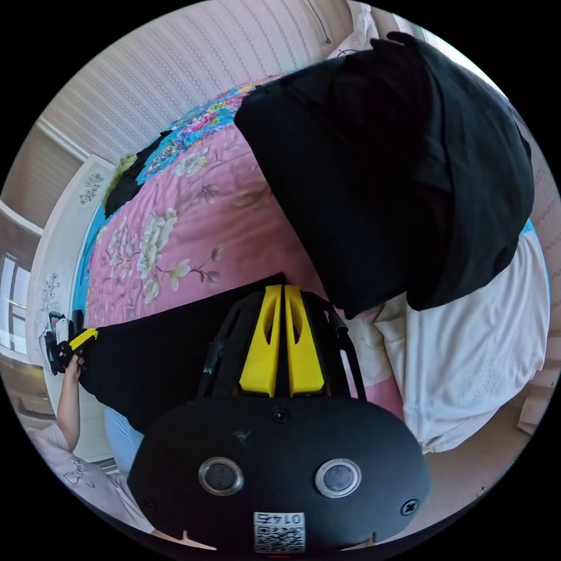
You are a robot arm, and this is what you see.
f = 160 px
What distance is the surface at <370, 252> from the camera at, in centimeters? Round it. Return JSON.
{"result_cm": 10}
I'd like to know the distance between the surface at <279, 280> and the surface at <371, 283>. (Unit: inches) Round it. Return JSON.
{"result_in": 5}
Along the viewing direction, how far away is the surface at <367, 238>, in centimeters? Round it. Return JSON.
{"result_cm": 10}
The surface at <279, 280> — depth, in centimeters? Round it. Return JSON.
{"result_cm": 22}
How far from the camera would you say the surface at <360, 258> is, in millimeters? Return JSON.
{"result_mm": 104}
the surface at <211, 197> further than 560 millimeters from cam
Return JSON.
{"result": false}
